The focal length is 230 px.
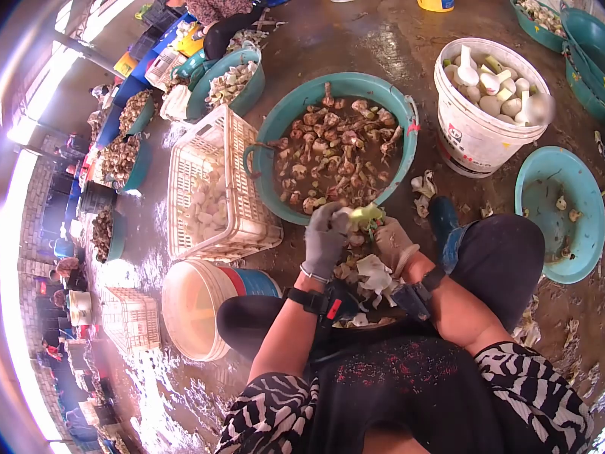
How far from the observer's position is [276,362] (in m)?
0.32

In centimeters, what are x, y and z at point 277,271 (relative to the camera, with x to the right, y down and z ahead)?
(-9.7, 16.7, 86.8)

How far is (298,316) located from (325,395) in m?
0.14

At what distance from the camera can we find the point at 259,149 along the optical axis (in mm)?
795

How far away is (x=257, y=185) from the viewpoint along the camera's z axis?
776 mm

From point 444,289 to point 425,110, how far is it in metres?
0.69

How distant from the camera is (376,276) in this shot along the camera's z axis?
1.999 feet

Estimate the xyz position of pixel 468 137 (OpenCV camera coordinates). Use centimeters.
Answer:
(37.9, -21.5, 41.2)

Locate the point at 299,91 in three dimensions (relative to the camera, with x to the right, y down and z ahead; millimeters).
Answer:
(-21, -494, 750)

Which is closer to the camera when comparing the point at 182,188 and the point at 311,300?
the point at 311,300

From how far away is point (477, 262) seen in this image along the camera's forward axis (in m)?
0.28

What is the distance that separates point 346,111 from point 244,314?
2.288 feet

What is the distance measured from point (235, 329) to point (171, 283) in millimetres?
373

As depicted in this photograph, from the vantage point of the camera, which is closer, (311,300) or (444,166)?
(311,300)

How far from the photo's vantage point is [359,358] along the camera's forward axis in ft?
0.90

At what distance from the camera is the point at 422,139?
681 mm

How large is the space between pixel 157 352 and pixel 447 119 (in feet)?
6.24

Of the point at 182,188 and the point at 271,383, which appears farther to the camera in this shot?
the point at 182,188

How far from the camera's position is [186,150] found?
0.93 meters

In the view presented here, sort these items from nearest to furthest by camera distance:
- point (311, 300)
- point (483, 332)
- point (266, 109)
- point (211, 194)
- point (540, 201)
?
point (483, 332) → point (311, 300) → point (540, 201) → point (211, 194) → point (266, 109)

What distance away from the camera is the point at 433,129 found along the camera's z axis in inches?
26.37

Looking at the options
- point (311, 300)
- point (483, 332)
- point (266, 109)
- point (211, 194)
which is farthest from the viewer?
point (266, 109)

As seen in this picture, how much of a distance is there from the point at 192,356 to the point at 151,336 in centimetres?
88.4
